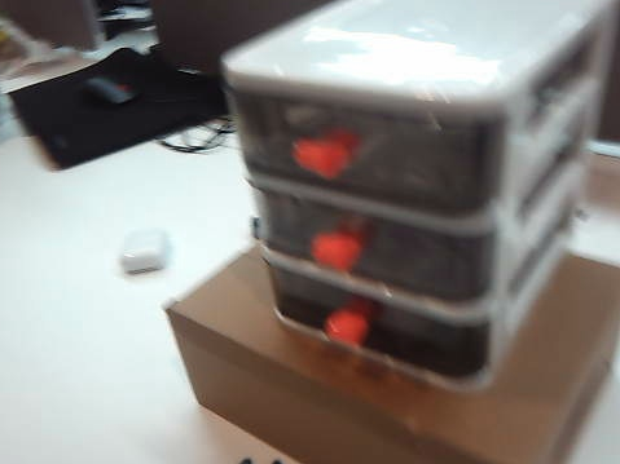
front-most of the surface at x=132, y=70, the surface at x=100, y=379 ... the surface at x=100, y=379
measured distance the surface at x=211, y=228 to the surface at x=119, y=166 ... 235 millimeters
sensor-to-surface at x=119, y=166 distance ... 792 millimeters
